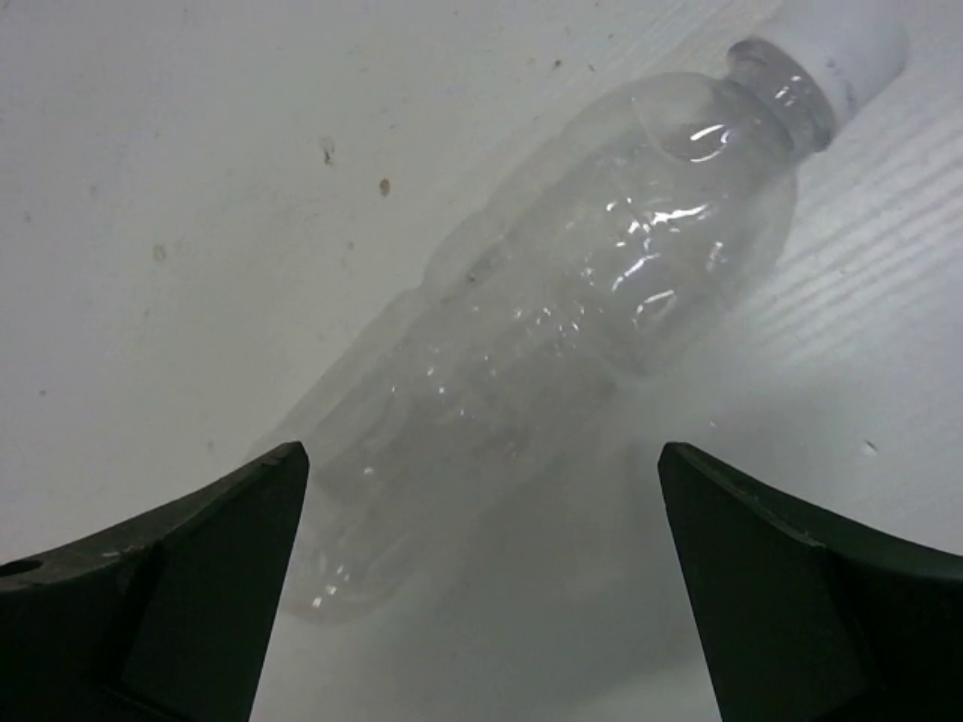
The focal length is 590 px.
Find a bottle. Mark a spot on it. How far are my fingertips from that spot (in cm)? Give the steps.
Where the fingertips would meet: pixel (480, 458), depth ≈ 14.9 cm
Bottle: pixel (647, 217), depth ≈ 17.6 cm
Ahead = object depth − fingertip depth = 17.6 − 14.9 = 2.7 cm
Right of the fingertips ≈ 4.9 cm
Down from the fingertips ≈ -6.7 cm
Straight-line distance = √(ahead² + right² + down²) = √(2.7² + 4.9² + (-6.7)²) = 8.7 cm
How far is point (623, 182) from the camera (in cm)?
18.0
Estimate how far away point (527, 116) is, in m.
0.197
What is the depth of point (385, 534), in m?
0.223
